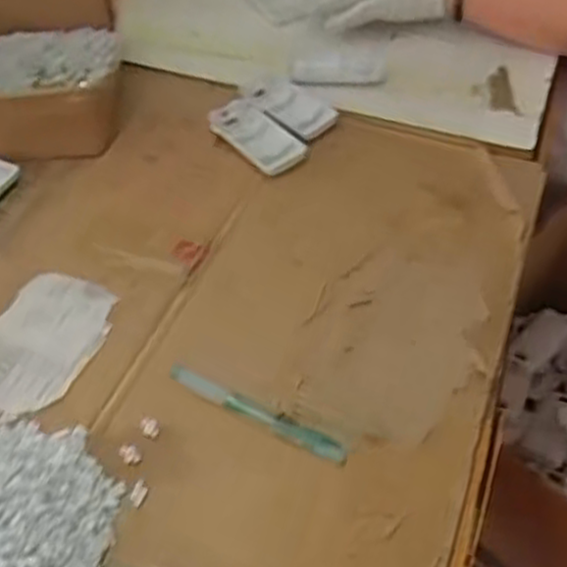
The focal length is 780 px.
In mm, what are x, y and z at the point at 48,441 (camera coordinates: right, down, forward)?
(-147, 99, 492)

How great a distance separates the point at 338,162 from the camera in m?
0.662

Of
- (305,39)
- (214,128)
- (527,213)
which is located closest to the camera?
(527,213)

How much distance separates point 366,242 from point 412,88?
21.5 centimetres

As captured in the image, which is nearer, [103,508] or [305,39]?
[103,508]

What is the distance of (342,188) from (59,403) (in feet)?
0.933

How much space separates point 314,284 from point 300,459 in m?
0.148

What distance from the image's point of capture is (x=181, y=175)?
654 millimetres

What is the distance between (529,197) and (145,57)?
0.396m

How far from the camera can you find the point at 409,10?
0.770 m

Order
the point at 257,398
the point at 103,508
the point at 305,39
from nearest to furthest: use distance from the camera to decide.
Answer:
the point at 103,508 → the point at 257,398 → the point at 305,39

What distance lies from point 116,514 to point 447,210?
1.152 ft

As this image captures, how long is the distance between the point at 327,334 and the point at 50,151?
288 mm

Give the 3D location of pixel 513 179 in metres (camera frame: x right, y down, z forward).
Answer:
(0.192, -0.087, 0.650)

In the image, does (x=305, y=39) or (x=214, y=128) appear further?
(x=305, y=39)

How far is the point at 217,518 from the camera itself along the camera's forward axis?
468mm

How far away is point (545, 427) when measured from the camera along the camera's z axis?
785 millimetres

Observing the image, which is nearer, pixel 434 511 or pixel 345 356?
pixel 434 511

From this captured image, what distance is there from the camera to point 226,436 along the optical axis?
1.655 ft

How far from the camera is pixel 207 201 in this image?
63.9 cm

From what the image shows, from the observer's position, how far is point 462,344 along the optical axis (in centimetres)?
56.0

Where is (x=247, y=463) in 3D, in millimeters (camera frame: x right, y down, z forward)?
(-22, 111, 492)

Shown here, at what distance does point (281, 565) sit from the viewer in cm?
45.0
